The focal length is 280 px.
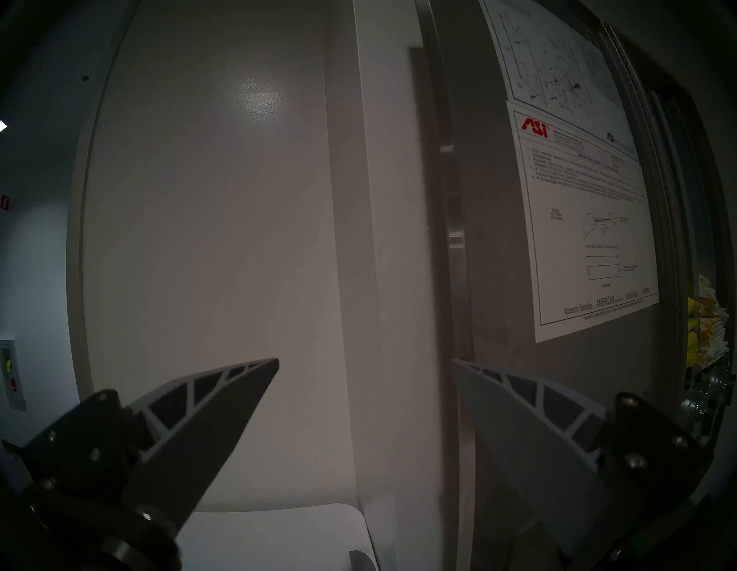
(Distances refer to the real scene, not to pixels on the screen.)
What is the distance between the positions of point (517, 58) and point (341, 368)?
45.3 centimetres

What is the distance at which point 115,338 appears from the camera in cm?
39.6

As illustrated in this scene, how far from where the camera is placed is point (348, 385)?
452mm

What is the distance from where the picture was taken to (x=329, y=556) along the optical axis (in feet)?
1.060

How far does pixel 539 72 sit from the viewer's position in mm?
159

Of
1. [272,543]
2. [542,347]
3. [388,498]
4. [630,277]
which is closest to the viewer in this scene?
[542,347]

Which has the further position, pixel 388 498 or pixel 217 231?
pixel 217 231

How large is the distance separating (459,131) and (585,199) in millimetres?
109

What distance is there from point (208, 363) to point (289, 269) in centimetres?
19.9

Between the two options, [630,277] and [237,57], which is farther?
[237,57]

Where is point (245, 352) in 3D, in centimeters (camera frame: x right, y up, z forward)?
(-19.8, -10.7, 43.9)

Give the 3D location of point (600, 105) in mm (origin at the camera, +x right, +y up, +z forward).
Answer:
(200, 156, 193)

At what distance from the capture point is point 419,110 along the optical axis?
21.5 cm

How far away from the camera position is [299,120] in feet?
1.555

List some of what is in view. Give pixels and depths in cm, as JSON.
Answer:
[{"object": "white instruction sheet", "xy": [578, 219], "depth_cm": 16.1}]

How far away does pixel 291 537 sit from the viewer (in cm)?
36.0

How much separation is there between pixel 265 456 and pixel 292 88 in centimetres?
64.8

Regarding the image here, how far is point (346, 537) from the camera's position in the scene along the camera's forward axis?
35.9 cm
